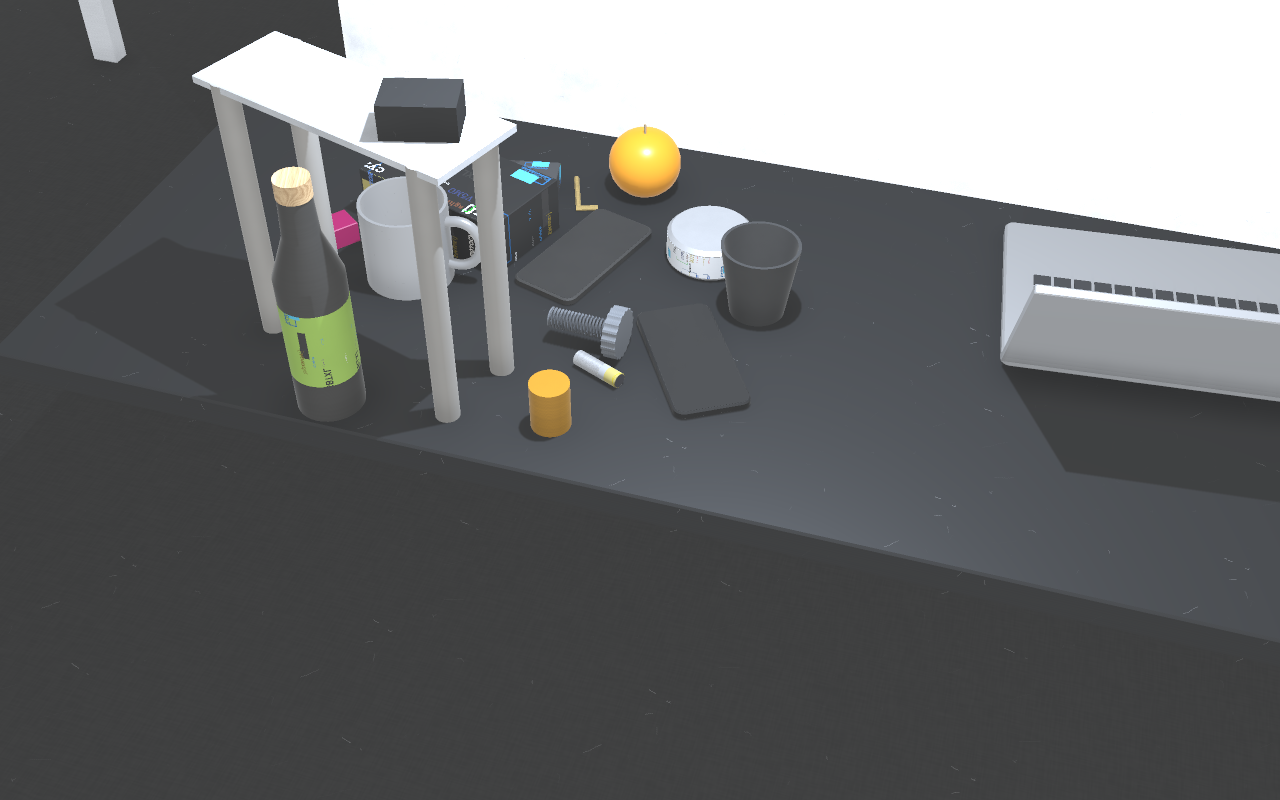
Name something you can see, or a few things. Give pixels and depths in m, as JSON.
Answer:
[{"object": "block", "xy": [420, 110], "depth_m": 1.080}, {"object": "can", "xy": [700, 240], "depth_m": 1.386}]

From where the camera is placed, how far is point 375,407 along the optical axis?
1.258m

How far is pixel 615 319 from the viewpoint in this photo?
1.279 meters

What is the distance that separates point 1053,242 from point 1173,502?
13.67 inches

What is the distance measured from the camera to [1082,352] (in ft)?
4.047

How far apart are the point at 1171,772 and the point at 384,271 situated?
3.586 ft

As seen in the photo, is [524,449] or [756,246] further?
[756,246]

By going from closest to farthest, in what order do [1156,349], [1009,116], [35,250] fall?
[1156,349] < [1009,116] < [35,250]

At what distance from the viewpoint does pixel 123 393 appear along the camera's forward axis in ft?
4.240

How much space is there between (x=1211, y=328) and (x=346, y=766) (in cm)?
109.9

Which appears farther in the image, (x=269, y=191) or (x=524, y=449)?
(x=269, y=191)

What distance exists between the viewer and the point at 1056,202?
5.659 feet

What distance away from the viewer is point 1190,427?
4.081 feet

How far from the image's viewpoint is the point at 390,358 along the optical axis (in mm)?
1307

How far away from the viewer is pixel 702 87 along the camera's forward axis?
1767 millimetres

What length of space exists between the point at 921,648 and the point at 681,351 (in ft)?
2.355

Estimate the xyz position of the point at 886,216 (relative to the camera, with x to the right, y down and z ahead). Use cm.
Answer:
(25.4, -18.9, 147.8)

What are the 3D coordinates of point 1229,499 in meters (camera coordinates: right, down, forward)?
(0.485, 0.082, 1.180)
